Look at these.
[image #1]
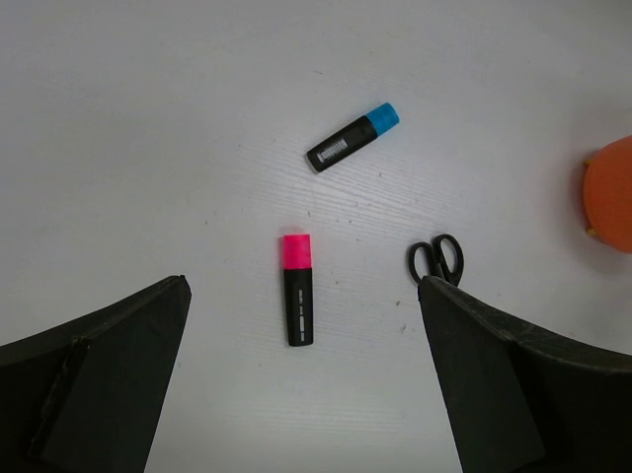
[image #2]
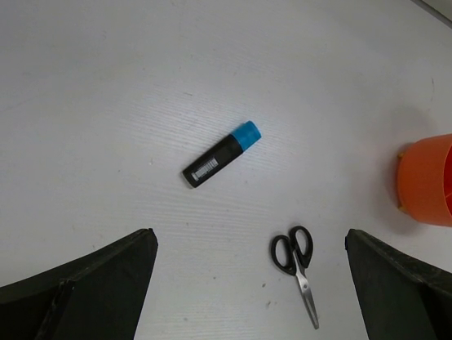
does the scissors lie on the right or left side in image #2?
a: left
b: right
b
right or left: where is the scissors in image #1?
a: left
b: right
b
